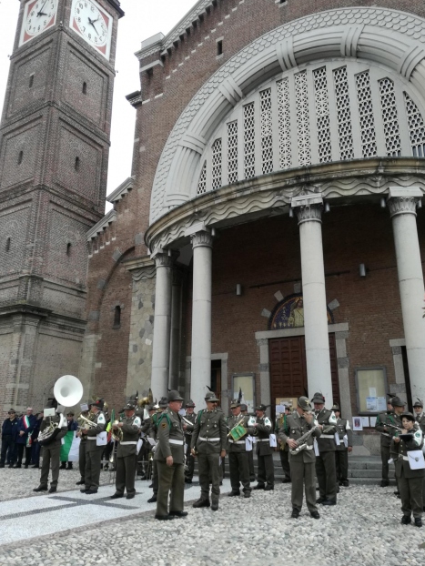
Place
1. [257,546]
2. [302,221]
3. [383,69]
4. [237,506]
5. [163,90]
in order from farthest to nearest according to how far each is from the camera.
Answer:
[163,90] > [383,69] > [302,221] > [237,506] > [257,546]

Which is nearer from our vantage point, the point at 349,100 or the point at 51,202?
the point at 349,100

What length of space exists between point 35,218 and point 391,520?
19341 mm

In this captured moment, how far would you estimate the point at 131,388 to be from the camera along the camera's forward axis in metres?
18.3

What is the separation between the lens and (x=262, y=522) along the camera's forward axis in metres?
6.94

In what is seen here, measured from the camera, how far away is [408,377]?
14.8 metres

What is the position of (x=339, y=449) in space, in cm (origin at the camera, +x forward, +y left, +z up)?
(1055, -279, -363)

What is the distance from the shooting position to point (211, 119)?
18862 mm

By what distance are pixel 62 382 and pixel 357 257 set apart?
10363mm

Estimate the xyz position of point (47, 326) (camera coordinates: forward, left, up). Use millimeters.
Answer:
(20849, 7113, -1866)

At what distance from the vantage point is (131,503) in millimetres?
8395

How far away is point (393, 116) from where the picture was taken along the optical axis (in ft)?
51.0

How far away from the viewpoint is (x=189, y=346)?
19045mm

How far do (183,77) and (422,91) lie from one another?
10.0m

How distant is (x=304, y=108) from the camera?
661 inches

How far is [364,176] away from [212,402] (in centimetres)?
766

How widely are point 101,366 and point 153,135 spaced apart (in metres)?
10.3

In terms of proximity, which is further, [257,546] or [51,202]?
[51,202]

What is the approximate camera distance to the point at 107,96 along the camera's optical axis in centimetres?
2740

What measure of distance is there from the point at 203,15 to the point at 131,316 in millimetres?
13062

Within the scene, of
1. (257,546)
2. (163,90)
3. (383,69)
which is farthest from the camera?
(163,90)

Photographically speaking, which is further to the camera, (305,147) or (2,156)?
(2,156)

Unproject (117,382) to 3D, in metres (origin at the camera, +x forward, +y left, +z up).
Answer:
(20.14, 3.95, -4.15)
